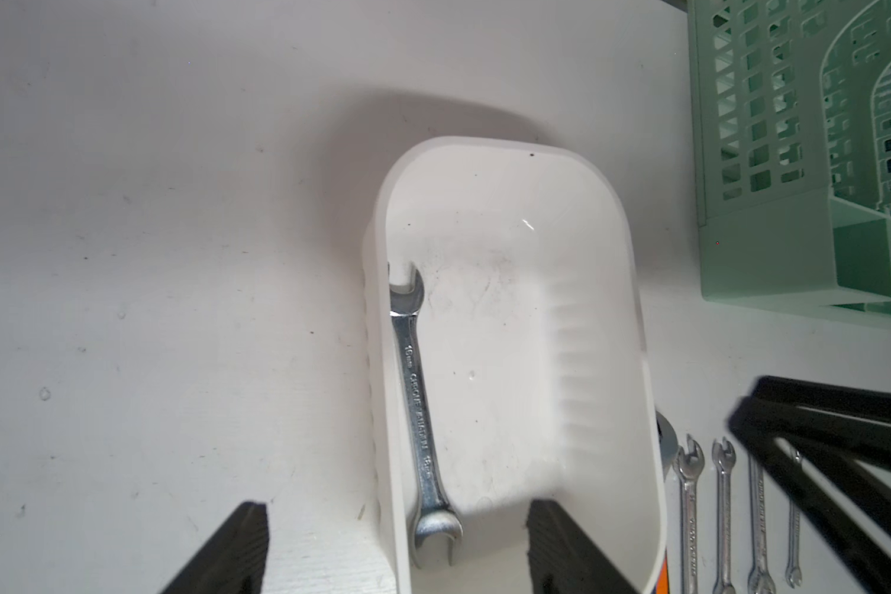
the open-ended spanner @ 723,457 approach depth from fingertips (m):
0.183
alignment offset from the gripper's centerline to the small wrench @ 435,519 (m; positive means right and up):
(0.022, -0.140)
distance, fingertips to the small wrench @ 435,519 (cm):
17.1
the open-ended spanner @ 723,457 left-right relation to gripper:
right
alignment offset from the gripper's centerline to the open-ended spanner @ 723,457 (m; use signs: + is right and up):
(0.280, -0.188)
